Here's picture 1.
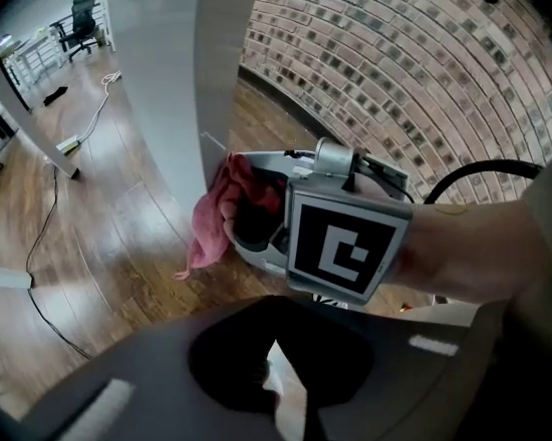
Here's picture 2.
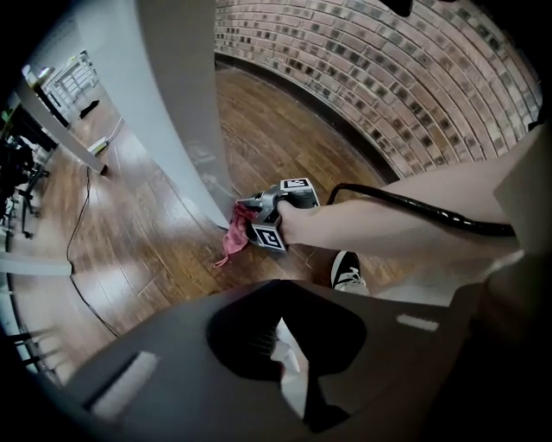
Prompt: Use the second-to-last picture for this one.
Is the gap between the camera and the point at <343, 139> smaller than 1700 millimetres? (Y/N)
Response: Y

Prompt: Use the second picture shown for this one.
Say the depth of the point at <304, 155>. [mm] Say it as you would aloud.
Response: five hundred thirty-eight millimetres

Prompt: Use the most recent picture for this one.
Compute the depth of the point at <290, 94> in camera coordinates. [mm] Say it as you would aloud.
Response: six hundred fifty-eight millimetres

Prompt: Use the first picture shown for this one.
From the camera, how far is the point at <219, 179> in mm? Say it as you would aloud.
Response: one hundred fifty millimetres

